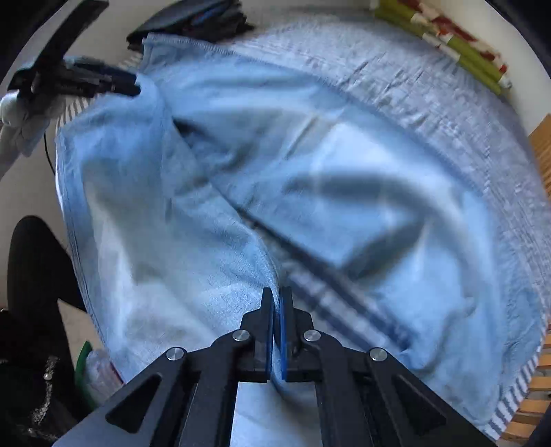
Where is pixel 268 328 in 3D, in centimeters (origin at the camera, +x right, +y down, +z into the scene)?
(-0.3, 4.0, 8.9)

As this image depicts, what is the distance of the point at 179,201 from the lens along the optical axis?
0.182 meters

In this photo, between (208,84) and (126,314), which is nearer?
(126,314)

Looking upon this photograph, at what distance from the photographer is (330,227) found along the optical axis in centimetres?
16.6

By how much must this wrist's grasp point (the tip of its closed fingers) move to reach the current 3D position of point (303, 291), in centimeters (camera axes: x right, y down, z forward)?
(2.0, 0.4, 2.8)

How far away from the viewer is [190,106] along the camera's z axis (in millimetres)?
225

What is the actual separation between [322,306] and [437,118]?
14.24 inches

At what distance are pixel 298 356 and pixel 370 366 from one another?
0.092 feet

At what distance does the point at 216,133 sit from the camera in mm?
207

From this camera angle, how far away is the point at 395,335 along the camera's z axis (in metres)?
0.142

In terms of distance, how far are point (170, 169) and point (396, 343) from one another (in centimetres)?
27.0

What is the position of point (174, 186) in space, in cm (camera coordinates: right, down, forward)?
(-9.9, -5.0, 18.7)

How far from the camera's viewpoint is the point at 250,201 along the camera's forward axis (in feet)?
0.599

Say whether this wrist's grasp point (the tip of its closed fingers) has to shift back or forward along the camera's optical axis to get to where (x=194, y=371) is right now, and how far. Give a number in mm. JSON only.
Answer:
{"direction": "back", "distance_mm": 66}

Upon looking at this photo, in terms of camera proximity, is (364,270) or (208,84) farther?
(208,84)

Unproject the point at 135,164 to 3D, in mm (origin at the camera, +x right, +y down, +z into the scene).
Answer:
(-157, -83, 191)

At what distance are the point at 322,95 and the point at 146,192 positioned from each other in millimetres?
249

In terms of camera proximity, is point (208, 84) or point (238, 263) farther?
point (208, 84)

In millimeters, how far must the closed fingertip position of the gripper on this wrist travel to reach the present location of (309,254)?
50

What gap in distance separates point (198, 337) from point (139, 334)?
56mm

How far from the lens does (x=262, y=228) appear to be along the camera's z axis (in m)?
0.178

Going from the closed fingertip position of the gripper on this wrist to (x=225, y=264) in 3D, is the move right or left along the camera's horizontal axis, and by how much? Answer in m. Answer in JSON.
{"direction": "left", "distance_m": 0.040}

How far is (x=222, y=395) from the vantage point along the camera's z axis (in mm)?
49

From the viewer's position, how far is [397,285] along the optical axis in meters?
0.152

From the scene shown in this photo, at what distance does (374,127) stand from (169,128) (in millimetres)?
257
